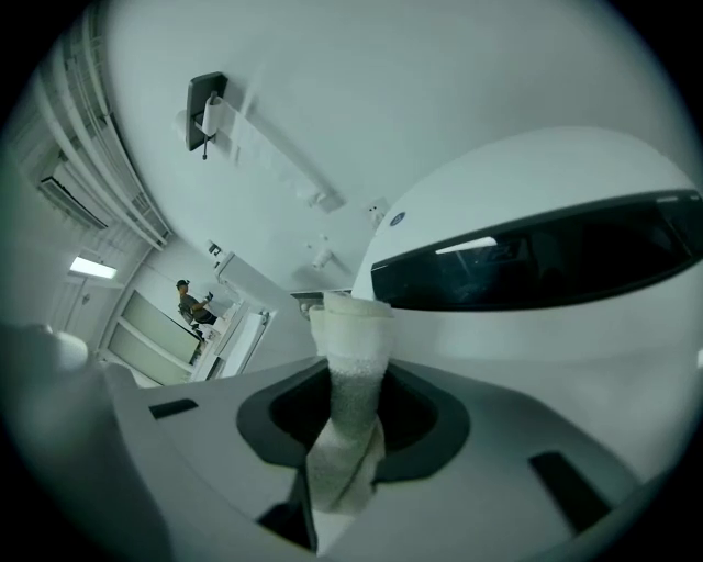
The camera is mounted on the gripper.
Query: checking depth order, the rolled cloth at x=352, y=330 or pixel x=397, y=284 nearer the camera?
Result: The rolled cloth at x=352, y=330 is in front.
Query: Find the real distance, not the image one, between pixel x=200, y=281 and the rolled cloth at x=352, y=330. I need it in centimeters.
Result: About 437.7 cm.
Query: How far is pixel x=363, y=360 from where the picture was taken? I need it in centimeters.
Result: Approximately 8.4 cm.
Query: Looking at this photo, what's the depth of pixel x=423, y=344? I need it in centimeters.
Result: About 11.1 cm.
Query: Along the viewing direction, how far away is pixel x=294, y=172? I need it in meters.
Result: Looks like 0.384 m.
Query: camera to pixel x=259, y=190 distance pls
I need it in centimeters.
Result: Roughly 57.4 cm from the viewpoint.
